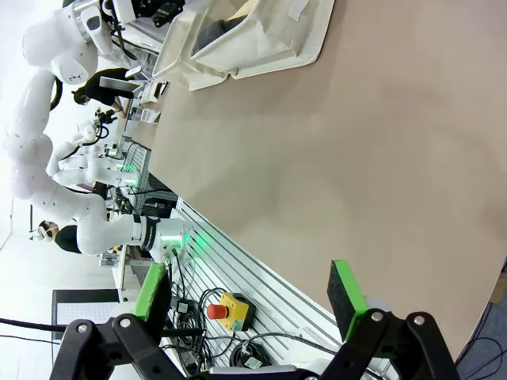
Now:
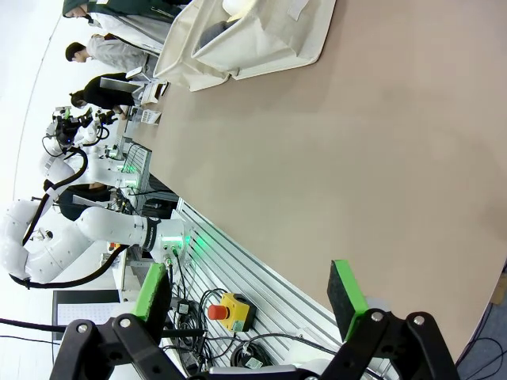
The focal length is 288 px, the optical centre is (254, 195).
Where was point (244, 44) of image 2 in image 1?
[243, 44]
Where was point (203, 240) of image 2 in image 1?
[202, 239]
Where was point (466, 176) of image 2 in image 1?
[466, 176]
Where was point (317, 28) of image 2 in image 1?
[316, 28]
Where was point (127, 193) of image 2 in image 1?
[127, 192]
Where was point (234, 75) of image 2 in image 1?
[233, 75]
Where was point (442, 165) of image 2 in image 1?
[441, 166]
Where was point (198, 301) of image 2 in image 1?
[197, 300]
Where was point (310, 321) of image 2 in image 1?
[309, 321]
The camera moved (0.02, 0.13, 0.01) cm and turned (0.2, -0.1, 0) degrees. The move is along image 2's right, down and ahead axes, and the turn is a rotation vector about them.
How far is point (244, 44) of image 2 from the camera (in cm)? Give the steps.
In image 1: (243, 44)
Lens distortion: too large to triangulate
Estimated depth: about 41.3 cm
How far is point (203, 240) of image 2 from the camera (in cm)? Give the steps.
In image 1: (202, 239)
Lens distortion: small
Corrected for the turn = (202, 239) rotated by (-0.2, 0.1, 0) degrees = (202, 240)
Parallax in x = 202 - 203 = -1 px, too small to triangulate
Estimated depth: about 93.9 cm
